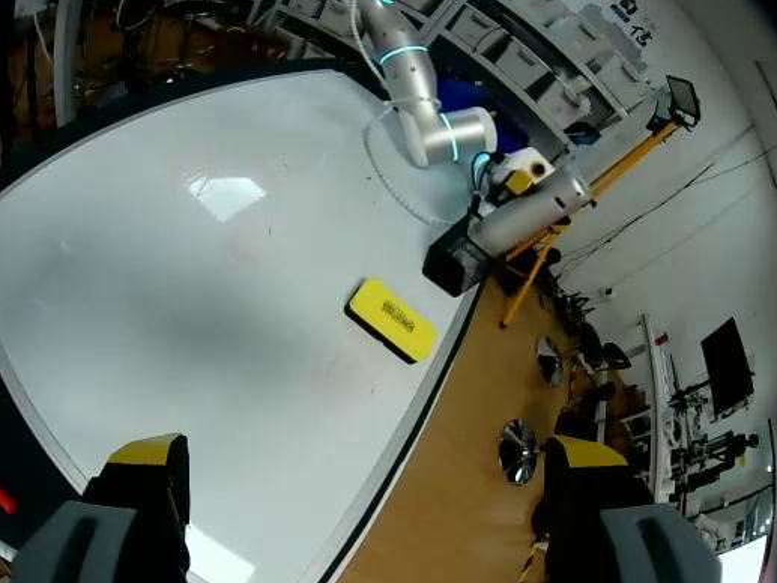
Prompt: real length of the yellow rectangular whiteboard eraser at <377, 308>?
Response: Maybe 11.1 cm.

